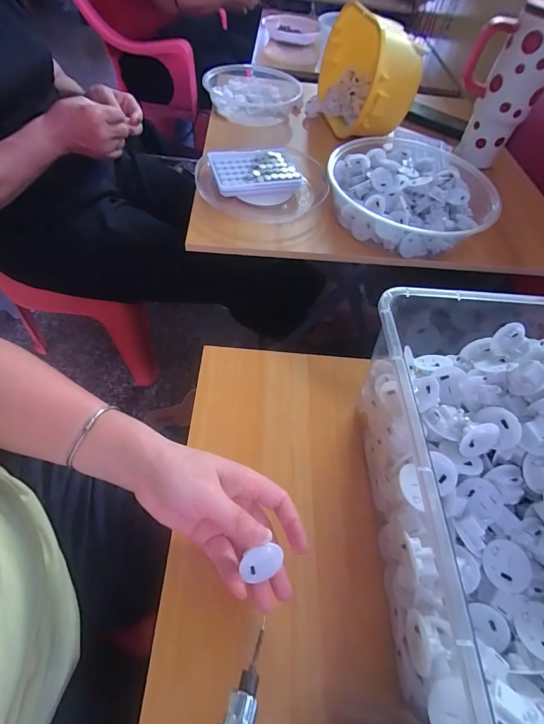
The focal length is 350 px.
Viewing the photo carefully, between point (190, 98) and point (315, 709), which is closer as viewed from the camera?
point (315, 709)

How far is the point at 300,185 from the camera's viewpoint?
1.819 ft

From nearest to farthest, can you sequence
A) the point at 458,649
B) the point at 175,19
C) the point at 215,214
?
the point at 458,649
the point at 215,214
the point at 175,19

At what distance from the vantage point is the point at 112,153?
58.8 cm

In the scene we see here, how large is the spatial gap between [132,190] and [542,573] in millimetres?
885

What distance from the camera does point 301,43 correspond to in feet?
4.442

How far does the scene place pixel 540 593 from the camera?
0.892ft

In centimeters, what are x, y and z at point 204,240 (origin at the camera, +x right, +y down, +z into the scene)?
(-9.2, -16.5, 47.0)

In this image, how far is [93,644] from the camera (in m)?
0.384

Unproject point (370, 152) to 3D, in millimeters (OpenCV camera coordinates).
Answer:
(157, -338, 558)

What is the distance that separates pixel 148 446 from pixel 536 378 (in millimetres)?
320

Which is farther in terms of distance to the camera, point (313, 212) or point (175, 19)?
point (175, 19)

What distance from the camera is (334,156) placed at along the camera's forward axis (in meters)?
0.547

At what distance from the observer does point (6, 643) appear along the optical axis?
236mm

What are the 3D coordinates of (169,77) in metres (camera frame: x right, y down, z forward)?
(-0.378, -1.052, 1.253)

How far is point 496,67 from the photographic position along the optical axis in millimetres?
671

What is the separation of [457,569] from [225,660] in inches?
7.09

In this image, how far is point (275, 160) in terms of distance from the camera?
56.3 centimetres

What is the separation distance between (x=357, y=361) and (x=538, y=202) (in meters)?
0.608

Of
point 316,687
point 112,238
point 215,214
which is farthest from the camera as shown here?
point 112,238

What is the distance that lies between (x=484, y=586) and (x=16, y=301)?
2.921 feet

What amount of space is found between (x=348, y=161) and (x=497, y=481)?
1.595ft

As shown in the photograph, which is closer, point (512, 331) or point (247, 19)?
point (512, 331)
